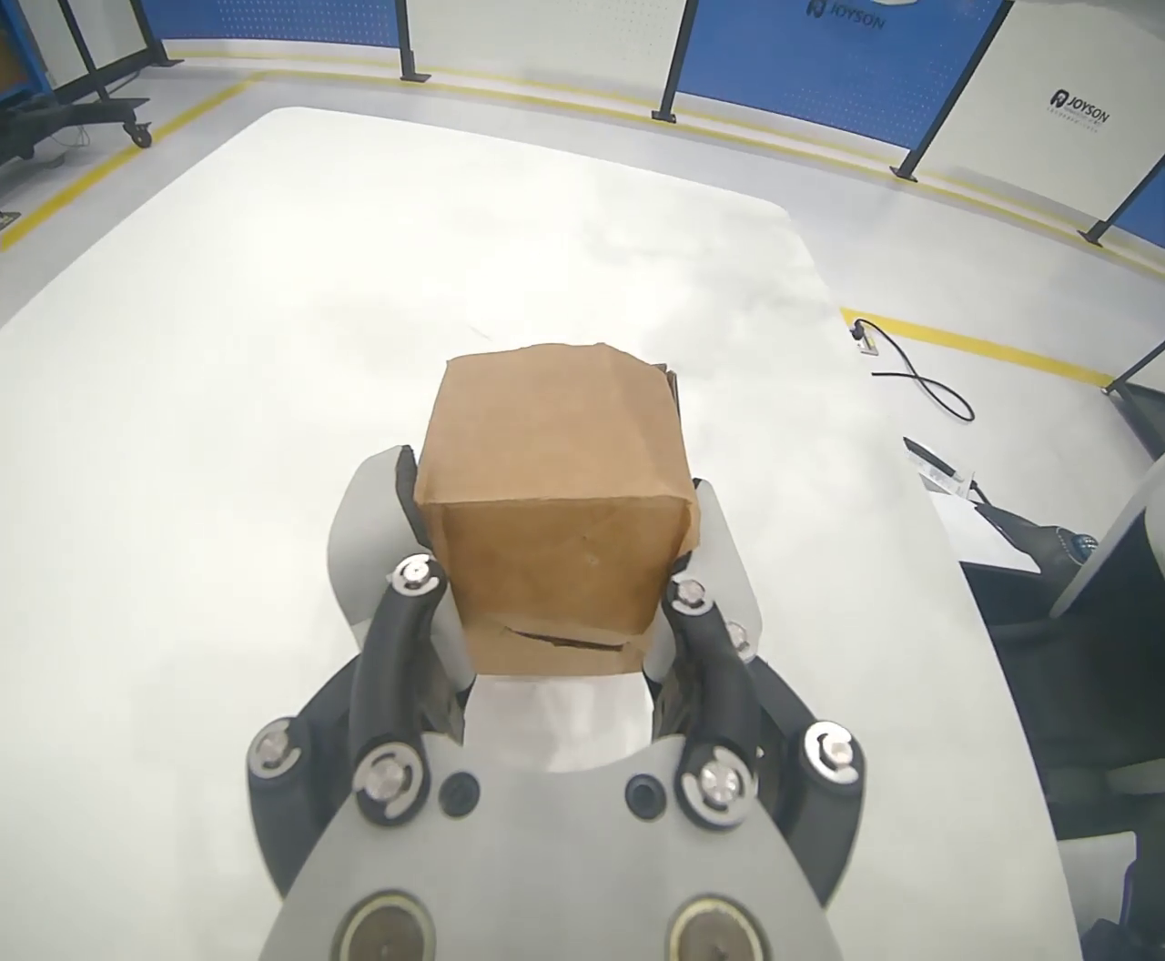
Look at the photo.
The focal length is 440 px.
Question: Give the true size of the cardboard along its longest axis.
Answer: 10.3 centimetres

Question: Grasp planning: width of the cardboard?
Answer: 6.1 centimetres

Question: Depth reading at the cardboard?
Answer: 9.7 centimetres

